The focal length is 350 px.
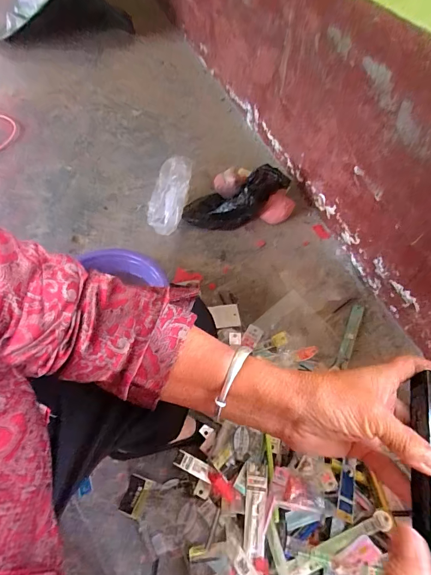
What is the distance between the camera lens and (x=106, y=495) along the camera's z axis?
641 mm

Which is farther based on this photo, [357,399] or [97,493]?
[97,493]

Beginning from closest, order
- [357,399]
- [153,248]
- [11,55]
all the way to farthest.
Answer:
[357,399], [153,248], [11,55]

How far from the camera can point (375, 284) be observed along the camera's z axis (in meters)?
0.89

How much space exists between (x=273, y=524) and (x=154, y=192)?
87.2cm

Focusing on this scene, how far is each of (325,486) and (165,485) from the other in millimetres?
287

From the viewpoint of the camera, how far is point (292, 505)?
595 mm

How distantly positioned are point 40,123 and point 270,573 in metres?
1.45

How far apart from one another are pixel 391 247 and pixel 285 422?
2.253 ft

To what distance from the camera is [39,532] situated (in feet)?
0.81

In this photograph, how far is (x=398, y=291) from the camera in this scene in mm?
818

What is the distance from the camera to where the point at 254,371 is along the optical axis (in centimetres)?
25.7

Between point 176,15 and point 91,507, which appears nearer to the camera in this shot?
point 91,507

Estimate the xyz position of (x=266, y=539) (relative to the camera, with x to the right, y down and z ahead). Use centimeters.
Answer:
(8.5, 42.3, 58.6)

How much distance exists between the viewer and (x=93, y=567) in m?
0.59

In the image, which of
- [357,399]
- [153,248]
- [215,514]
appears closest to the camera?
[357,399]

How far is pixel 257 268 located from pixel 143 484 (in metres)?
0.58

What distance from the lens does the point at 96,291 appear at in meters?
0.29

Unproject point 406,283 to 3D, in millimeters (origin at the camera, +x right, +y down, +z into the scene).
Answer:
(434, -9, 793)

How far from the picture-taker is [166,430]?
0.63 metres

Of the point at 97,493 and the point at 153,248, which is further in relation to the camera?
the point at 153,248

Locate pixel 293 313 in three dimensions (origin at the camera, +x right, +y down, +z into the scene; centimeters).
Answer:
(19.0, 6.3, 85.4)

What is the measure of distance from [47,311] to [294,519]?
1.909 feet
